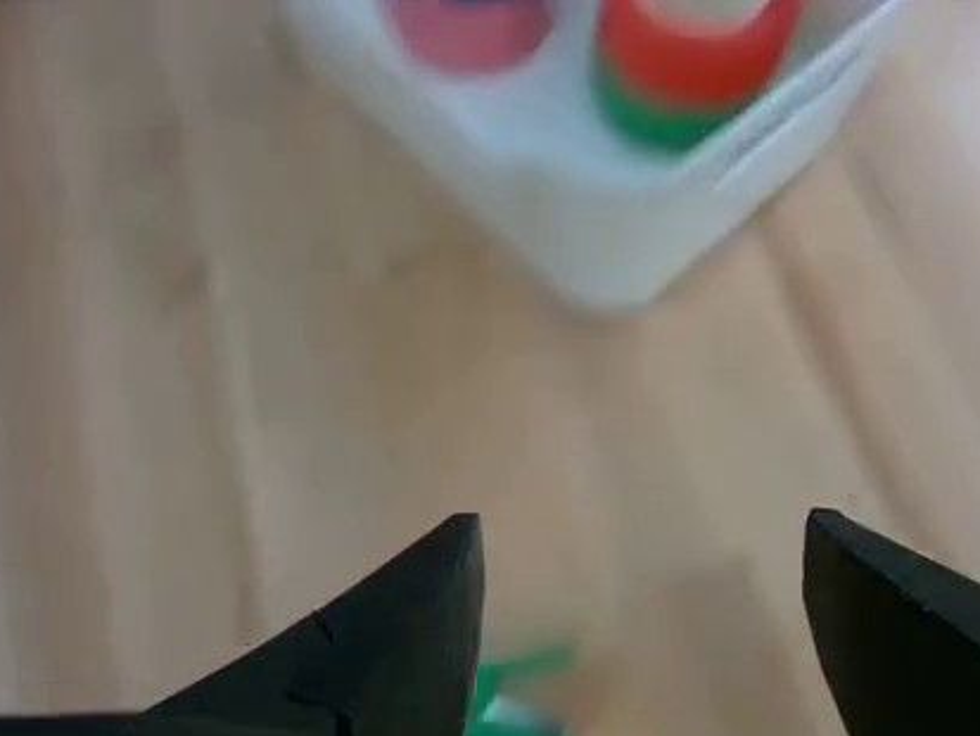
Does the green tape roll at (x=656, y=127) lie closer than 40 cm to the tips of the claw? Return a boolean. true
Does the red roll at (x=694, y=70) lie closer than 10 cm to the tips of the claw? Return a boolean. false
